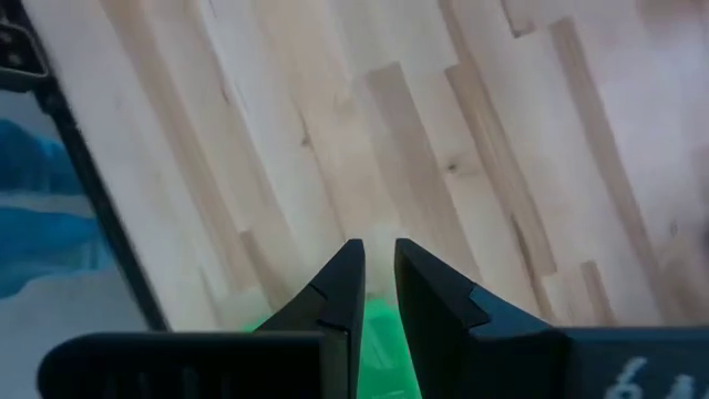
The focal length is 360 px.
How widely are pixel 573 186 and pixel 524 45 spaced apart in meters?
0.116

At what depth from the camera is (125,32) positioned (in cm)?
30.3

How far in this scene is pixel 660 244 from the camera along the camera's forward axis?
280 mm

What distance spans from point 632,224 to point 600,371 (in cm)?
31.2

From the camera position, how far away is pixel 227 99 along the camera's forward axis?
0.300 meters

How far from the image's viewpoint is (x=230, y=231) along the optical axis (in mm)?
313

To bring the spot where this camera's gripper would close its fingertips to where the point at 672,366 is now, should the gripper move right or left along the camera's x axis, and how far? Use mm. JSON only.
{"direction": "right", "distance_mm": 21}

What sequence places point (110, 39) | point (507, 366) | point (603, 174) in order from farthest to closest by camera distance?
point (110, 39), point (603, 174), point (507, 366)

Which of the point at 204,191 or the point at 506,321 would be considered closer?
the point at 506,321

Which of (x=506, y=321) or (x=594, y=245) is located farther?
(x=594, y=245)

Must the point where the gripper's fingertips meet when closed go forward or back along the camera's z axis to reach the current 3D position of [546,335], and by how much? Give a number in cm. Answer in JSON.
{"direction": "back", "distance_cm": 6.7}

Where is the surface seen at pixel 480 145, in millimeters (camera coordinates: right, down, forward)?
(100, -43, 285)

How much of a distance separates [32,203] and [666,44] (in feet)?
1.772

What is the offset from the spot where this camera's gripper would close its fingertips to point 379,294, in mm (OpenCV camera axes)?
(11, 62, 197)

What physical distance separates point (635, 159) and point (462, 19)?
172 mm

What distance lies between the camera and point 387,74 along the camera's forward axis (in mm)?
286

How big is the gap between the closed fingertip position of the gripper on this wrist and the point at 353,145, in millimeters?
196

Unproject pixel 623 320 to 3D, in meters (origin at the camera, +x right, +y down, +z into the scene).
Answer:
(0.219, 0.099, 0.289)

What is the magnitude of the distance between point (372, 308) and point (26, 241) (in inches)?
12.77

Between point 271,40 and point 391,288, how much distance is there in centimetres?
22.8

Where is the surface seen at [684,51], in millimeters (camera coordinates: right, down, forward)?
(244, -109, 263)

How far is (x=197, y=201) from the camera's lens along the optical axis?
0.313 metres

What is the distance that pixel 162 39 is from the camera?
0.300m

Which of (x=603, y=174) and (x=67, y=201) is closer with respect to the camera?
(x=603, y=174)

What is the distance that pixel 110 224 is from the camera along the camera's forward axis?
12.73 inches

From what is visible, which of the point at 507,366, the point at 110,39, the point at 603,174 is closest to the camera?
the point at 507,366

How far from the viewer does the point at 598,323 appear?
0.955 ft
